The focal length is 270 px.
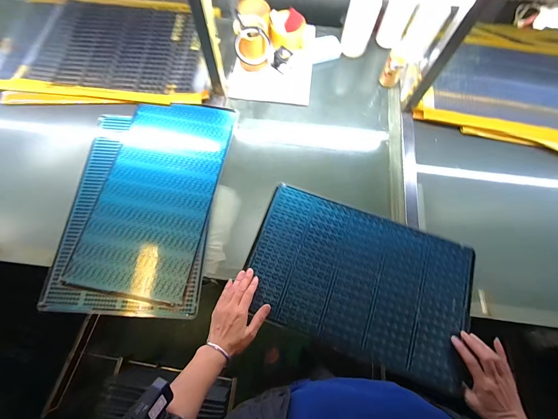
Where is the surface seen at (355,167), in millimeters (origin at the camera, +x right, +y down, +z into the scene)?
(187, -102, 645)

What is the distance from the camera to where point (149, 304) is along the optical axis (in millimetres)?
543

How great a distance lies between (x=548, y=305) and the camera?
697mm

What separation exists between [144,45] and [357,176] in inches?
28.59

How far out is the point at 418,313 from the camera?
0.550 metres

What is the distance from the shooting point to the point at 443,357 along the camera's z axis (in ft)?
1.718

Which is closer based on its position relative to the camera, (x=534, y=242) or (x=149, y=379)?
(x=534, y=242)

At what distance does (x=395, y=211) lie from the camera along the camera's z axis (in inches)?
24.76

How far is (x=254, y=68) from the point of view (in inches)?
30.03

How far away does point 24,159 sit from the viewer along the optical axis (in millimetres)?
914

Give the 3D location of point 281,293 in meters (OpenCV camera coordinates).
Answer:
(0.006, 0.175, 0.557)

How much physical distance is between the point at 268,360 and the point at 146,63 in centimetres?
124.7

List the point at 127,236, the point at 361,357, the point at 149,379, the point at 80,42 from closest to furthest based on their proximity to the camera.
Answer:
the point at 361,357 < the point at 127,236 < the point at 80,42 < the point at 149,379

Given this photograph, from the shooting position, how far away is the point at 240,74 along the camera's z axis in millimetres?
750

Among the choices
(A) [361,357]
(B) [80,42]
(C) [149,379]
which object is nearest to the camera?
(A) [361,357]

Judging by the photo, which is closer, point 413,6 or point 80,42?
point 413,6

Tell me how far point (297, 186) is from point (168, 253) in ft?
1.077

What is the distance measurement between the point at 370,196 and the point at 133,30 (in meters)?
0.844

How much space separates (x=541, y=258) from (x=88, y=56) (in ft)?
4.400

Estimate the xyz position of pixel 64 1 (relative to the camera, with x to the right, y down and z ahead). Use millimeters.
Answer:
(-688, -667, 853)

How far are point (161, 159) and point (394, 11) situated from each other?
0.753 meters

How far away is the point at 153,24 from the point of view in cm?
81.2

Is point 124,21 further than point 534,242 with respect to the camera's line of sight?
Yes
